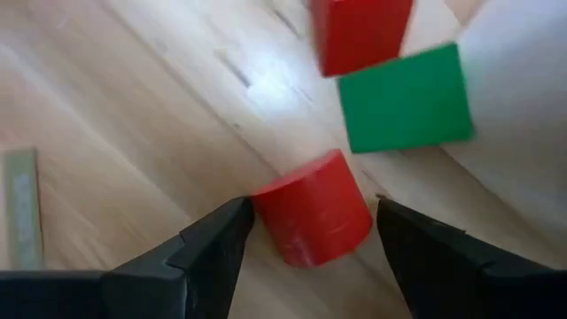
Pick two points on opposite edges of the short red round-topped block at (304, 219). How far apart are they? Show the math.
Physical span: about 3.5 cm
Endpoints: (271, 237), (360, 191)
Apparent span = sqrt((360 - 271)^2 + (237 - 191)^2) = 100 px
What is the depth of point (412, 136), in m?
0.098
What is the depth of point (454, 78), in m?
0.087
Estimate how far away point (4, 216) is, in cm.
9.7
